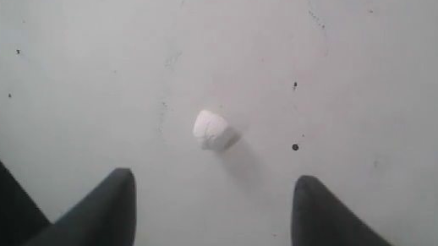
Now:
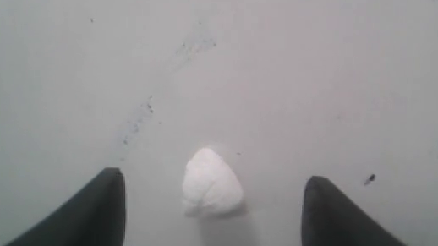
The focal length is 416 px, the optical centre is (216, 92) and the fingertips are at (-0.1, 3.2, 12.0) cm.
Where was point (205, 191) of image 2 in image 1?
[206, 129]
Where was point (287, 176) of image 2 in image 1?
[249, 104]
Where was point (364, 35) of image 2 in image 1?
[254, 11]
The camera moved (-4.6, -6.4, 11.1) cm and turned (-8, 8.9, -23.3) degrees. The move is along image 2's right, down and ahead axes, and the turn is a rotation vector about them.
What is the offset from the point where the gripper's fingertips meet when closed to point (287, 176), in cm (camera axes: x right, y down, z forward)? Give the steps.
Same point in image 1: (249, 104)
Lens distortion: small
Corrected for the turn = (249, 104) rotated by (8, -8.9, 23.3) degrees = (190, 46)
Parallax in y = 46 − 176 = -130 px
Pixels from centre = 46 − 92 = -46 px
Depth = (focal length × move down − pixels from centre × move ahead) / parallax = (416 × (-6.4) − (-46) × 11.1) / (-130) = (-2662.4 − (-510.6)) / (-130) = -2151.8 / (-130) = 16.6 cm
Right of the camera = (x − centre x) × depth / focal length = (287 − 216) × 16.6 / 416 = 2.8 cm
Down from the camera = (y − centre y) × depth / focal length = (176 − 92) × 16.6 / 416 = 3.4 cm
From the fingertips = (right, down, depth) − fingertips = (2.8, 3.4, 16.6) − (-0.1, 3.2, 12.0) = (2.9, 0.2, 4.6) cm
Between the fingers? no
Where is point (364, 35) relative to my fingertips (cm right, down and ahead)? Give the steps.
Same point in image 1: (254, 11)
Lens distortion: small
Corrected for the turn = (254, 11) rotated by (8, -8.9, 23.3) degrees = (233, -39)
Parallax in x = 233 − 364 = -131 px
Pixels from centre = 233 − 216 = 17 px
Depth = (focal length × move right − pixels from centre × move ahead) / parallax = (416 × (-4.6) − 17 × 11.1) / (-131) = (-1913.6 − 188.7) / (-131) = -2102.3 / (-131) = 16.0 cm
Right of the camera = (x − centre x) × depth / focal length = (364 − 216) × 16.0 / 416 = 5.7 cm
Down from the camera = (y − centre y) × depth / focal length = (35 − 92) × 16.0 / 416 = -2.2 cm
From the fingertips = (right, down, depth) − fingertips = (5.7, -2.2, 16.0) − (-0.1, 3.2, 12.0) = (5.8, -5.4, 4.0) cm
Between the fingers? no
